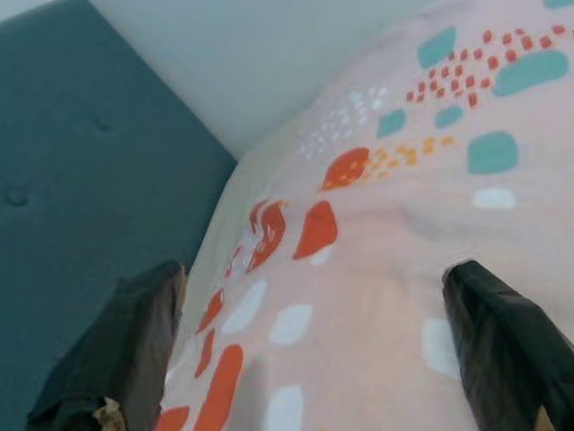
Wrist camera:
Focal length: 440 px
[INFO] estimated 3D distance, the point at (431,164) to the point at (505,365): 9.6 cm
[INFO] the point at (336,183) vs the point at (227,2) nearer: The point at (336,183)
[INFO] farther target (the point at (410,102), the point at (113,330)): The point at (410,102)
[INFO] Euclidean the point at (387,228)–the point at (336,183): 7.2 cm
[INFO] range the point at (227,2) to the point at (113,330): 81.4 cm
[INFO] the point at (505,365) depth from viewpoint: 8.0 cm
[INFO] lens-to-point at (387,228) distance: 14.7 cm
